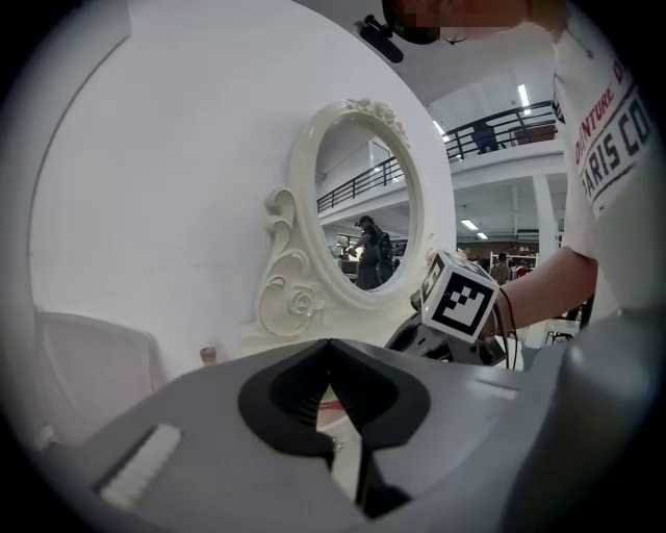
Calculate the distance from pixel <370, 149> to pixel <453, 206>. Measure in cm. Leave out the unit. 75.6
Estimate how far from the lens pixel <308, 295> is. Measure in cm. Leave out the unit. 32.4
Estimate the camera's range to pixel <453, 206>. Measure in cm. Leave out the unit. 83.9
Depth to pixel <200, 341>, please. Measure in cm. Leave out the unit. 26.0
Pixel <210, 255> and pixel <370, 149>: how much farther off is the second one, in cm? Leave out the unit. 19.5
